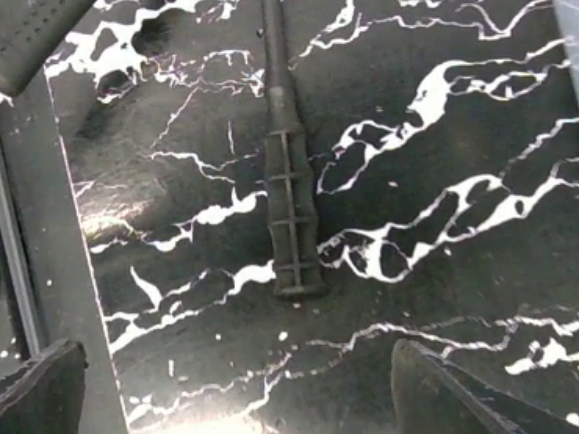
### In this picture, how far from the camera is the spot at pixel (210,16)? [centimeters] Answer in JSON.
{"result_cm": 30}

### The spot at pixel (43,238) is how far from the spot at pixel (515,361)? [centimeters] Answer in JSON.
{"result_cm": 23}

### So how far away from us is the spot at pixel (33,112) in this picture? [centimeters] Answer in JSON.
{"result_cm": 31}

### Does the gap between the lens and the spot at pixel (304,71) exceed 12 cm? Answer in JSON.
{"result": true}

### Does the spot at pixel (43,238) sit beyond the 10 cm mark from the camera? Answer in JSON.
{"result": true}

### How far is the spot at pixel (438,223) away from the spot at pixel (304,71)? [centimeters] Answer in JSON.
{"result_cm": 9}

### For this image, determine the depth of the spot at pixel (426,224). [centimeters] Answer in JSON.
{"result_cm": 28}

